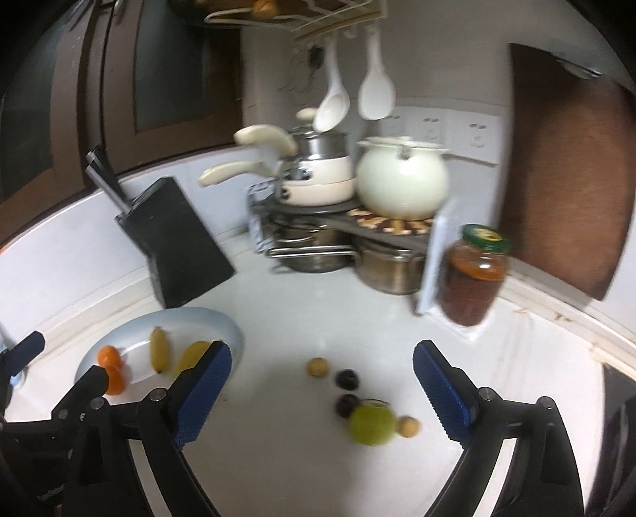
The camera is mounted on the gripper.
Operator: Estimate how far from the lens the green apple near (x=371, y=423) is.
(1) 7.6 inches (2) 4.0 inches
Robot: 1
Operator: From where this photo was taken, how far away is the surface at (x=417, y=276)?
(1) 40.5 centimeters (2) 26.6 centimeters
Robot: 1
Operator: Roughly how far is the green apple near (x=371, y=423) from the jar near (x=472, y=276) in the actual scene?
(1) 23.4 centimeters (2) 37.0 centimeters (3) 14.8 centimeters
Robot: 1
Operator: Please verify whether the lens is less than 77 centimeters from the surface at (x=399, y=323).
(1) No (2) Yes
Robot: 2
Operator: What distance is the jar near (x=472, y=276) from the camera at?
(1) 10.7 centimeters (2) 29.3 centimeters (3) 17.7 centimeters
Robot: 2
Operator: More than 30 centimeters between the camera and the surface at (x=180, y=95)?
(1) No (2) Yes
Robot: 2
